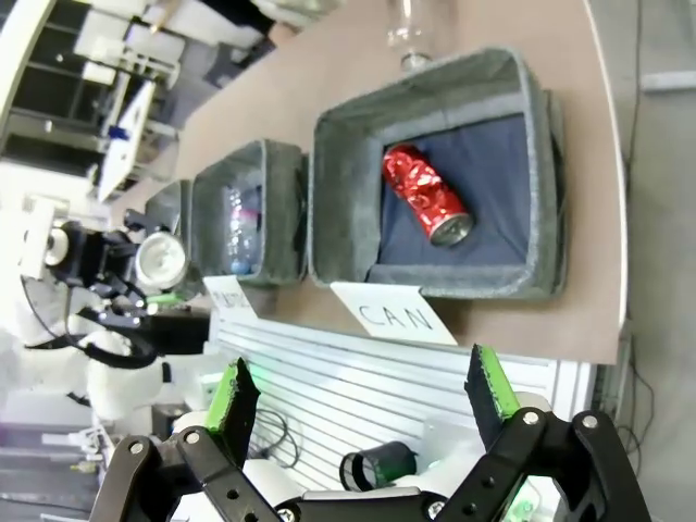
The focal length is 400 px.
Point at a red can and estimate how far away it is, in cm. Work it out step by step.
Position in the image: (440, 212)
Opposite edges: (410, 205), (443, 181)
Apparent span = √((443 - 410)² + (205 - 181)²) = 41 px
Actual span ≈ 4.5 cm
Depth = focal length · actual span / apparent span = 400 · 4.5 / 41 = 43.9 cm
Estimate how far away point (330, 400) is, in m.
0.751
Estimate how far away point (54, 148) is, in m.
4.408
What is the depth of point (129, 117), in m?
2.156
